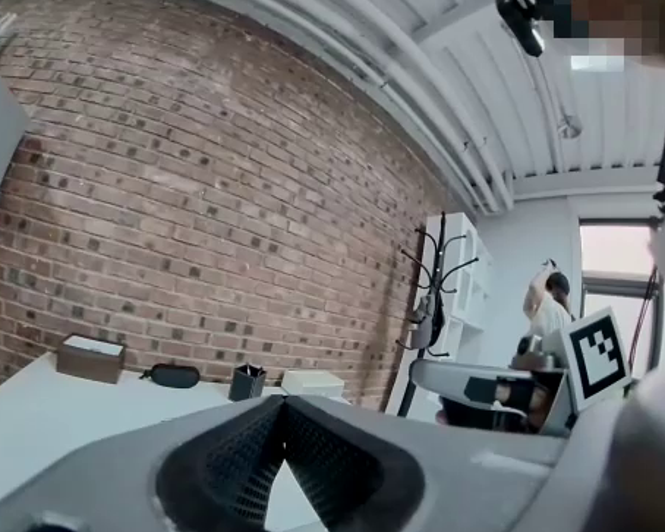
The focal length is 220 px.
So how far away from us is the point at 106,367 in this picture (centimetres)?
About 38.5 cm.
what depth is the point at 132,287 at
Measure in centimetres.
About 54.1 cm.
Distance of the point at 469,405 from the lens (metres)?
About 0.155 m.
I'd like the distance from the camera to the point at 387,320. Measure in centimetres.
About 140.4 cm.
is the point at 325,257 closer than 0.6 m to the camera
Nope.
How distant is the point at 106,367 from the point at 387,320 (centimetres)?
About 142.3 cm.
